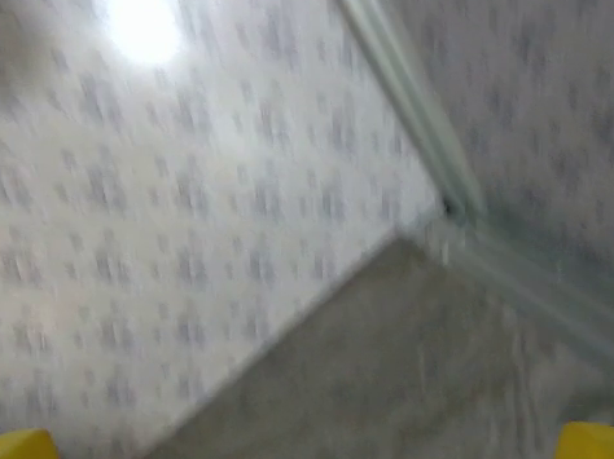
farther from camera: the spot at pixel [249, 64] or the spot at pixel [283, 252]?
the spot at pixel [283, 252]

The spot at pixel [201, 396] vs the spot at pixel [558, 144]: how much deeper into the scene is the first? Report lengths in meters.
about 0.222m

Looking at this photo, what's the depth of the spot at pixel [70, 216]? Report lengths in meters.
about 0.496m

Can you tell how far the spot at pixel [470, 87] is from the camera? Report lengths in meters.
about 0.488m

